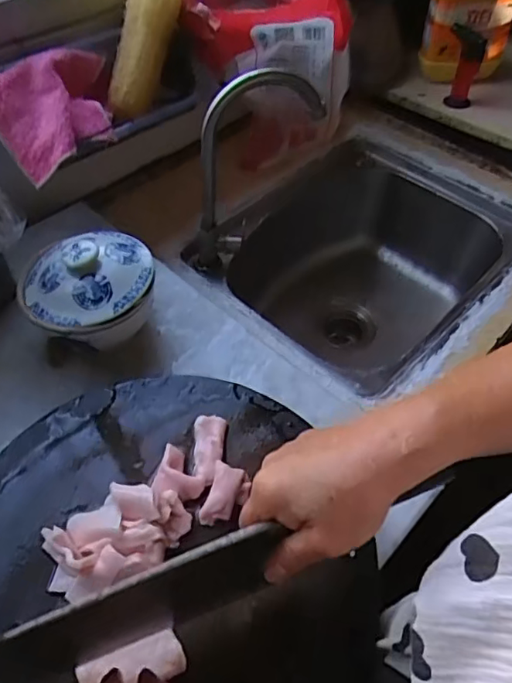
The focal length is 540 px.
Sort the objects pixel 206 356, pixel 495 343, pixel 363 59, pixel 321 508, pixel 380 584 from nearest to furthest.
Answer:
1. pixel 321 508
2. pixel 380 584
3. pixel 206 356
4. pixel 495 343
5. pixel 363 59

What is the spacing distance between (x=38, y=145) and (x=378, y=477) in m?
0.520

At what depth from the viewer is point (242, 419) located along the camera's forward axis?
0.508m

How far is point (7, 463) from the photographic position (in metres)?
0.482

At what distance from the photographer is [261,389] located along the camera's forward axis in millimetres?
574

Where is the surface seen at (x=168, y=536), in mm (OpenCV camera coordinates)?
(-69, 153, 439)

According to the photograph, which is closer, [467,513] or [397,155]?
[467,513]

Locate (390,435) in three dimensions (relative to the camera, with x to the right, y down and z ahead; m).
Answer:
(0.078, 0.054, 0.317)

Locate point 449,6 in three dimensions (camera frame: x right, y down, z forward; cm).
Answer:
(31.5, -54.5, 85.5)

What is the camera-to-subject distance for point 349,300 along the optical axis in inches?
40.96

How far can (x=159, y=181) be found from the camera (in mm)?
937

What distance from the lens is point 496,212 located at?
0.866 m

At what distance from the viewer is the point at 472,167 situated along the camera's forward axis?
929mm

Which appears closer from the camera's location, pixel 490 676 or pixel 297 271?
pixel 490 676

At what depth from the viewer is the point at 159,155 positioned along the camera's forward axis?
0.871 meters

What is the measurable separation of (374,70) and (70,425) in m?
0.823

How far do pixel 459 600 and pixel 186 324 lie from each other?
0.417 metres

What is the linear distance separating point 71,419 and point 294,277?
60.4 cm

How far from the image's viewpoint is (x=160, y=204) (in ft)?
3.223

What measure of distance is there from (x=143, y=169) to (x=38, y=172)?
30.8cm

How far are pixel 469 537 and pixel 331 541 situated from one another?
0.239 ft

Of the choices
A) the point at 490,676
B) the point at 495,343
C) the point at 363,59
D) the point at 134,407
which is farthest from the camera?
the point at 363,59

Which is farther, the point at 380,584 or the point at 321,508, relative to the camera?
the point at 380,584
